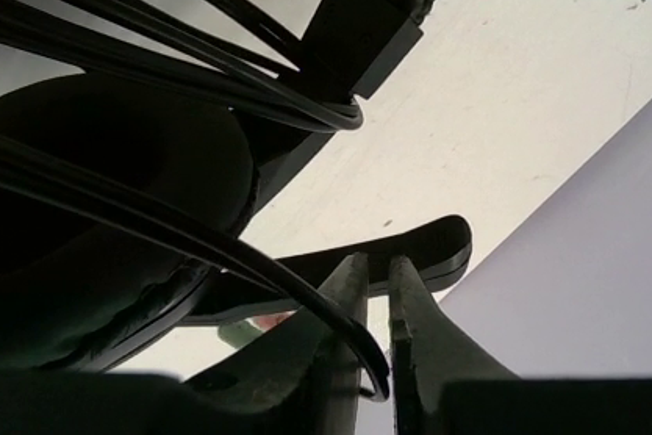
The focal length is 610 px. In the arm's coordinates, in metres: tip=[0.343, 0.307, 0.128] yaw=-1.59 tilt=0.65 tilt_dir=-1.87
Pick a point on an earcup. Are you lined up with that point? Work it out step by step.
Earcup: at (19, 282)
Going straight down, the gripper lands at: (295, 161)
Error right in the picture ≈ -0.064 m
Error up in the picture ≈ 0.029 m, after correcting for the viewing angle (in raw pixels, the point is below the landing spot)
Picture right, in the arm's axes = (cos(yaw), sin(yaw)) = (cos(-1.59), sin(-1.59)) = (-0.019, -1.000)
Picture up, in the arm's axes = (-sin(yaw), cos(yaw)) = (1.000, -0.019)
Move = error right × picture right + error up × picture up = -0.064 × (-0.019, -1.000) + 0.029 × (1.000, -0.019) = (0.030, 0.063) m
Target = tip + move = (0.343, 0.307) + (0.030, 0.063) = (0.373, 0.370) m
Length of the move = √(0.030² + 0.063²) = 0.070 m
Lined up (within 0.02 m)? 0.070 ≥ 0.02, so no
